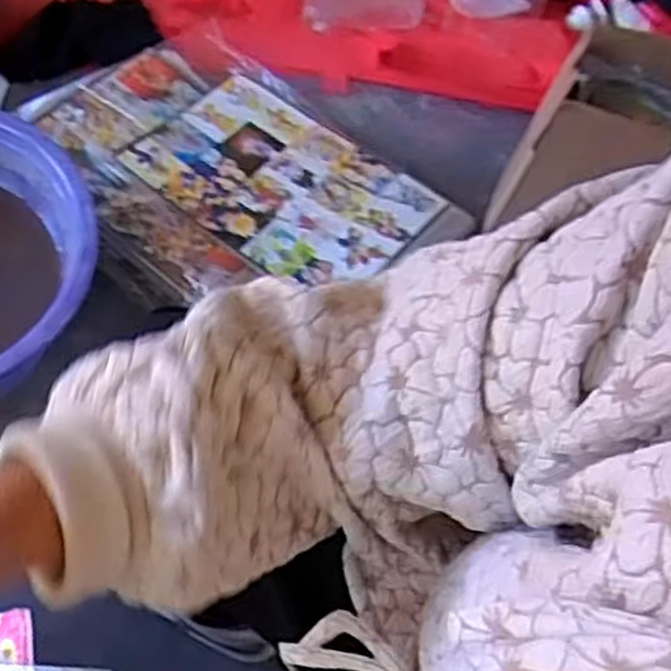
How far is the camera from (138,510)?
0.918ft

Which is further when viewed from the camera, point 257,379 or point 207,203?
point 207,203

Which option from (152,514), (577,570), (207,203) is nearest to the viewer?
(577,570)

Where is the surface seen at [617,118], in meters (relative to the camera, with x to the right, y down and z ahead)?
(0.213, -0.169, 0.734)

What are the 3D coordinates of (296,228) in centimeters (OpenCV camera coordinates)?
(-3.8, -9.4, 76.6)

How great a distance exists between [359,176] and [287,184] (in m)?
0.070

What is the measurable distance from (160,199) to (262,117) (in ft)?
0.514

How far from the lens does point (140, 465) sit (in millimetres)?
279

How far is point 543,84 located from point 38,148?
54.6 cm

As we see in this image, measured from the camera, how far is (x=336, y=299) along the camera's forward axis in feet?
1.158

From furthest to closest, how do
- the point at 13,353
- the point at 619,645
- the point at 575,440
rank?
the point at 13,353 > the point at 575,440 > the point at 619,645

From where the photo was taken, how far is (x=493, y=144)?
937 mm

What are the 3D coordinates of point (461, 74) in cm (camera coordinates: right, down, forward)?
(12.6, -27.7, 96.1)

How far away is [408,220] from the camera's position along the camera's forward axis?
80.2 centimetres

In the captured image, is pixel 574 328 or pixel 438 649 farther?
pixel 438 649

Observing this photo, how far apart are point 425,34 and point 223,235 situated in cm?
37.5

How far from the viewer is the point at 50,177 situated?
0.674m

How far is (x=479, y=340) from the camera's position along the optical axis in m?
0.290

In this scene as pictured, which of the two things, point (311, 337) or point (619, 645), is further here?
point (311, 337)

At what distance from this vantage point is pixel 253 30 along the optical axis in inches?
36.26

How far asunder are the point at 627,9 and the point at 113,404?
35.81 inches

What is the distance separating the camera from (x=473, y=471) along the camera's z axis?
0.994 ft

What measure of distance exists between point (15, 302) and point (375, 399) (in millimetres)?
473
